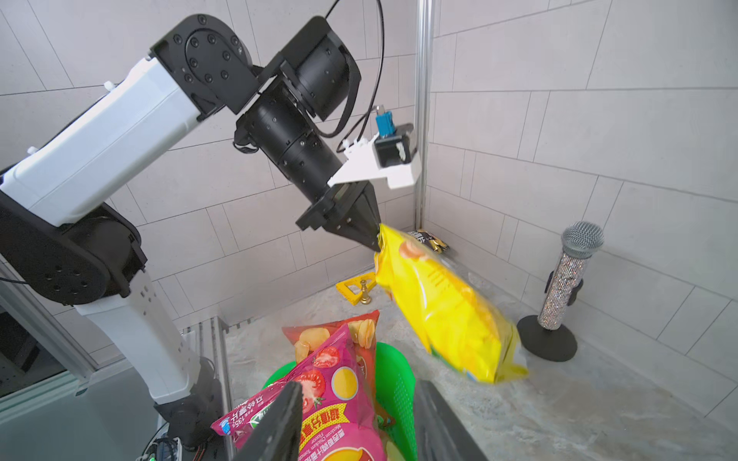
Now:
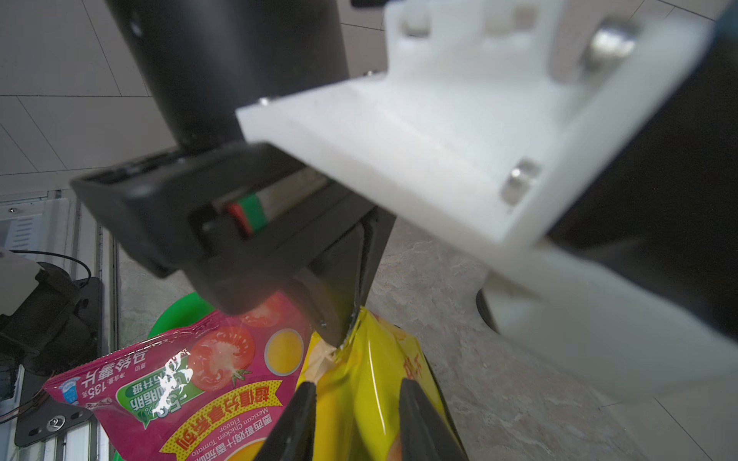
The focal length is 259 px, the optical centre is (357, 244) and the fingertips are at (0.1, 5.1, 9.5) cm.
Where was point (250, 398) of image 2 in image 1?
[327, 418]
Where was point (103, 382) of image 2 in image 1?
[242, 416]
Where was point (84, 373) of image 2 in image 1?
[231, 414]
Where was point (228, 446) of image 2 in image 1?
[318, 454]
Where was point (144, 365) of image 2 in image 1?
[262, 402]
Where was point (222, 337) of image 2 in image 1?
[304, 378]
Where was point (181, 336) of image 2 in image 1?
[280, 384]
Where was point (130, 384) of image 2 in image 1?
[257, 414]
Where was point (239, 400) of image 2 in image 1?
[320, 419]
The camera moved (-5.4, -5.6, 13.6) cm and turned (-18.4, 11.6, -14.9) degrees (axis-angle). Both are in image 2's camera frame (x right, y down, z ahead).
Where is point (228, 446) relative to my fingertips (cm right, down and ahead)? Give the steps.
In image 1: (318, 454)
Lens distortion: small
Without the rotation = (318, 454) rotated by (18.4, -11.6, 14.9) degrees = (236, 330)
Disparity in y = 330 - 446 = -116 px
Pixels from centre = 330 - 244 = 86 px
Depth = (focal length · move down - pixels from centre · move ahead) / disparity = (259 · (-5.6) - 86 · 13.6) / (-116) = (-1450.4 - 1169.6) / (-116) = -2620 / (-116) = 22.6 cm
Right of the camera ≈ -11.3 cm
Down from the camera ≈ 16.5 cm
Offset = (right, down, depth) - fingertips = (-11.3, 16.5, 22.6) - (0.1, 5.1, 9.5) = (-11.4, 11.4, 13.1) cm
If I closed now, would that point be between the fingertips? no
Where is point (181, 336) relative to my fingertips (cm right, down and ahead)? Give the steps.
In image 1: (280, 384)
Lens distortion: small, but non-square pixels can throw off triangulation
Depth ≈ 23.3 cm
Right of the camera ≈ -15.9 cm
Down from the camera ≈ 7.7 cm
Offset = (right, down, depth) - fingertips = (-15.9, 7.7, 23.3) - (0.1, 5.1, 9.5) = (-16.0, 2.6, 13.8) cm
If I closed now, would that point be between the fingertips? no
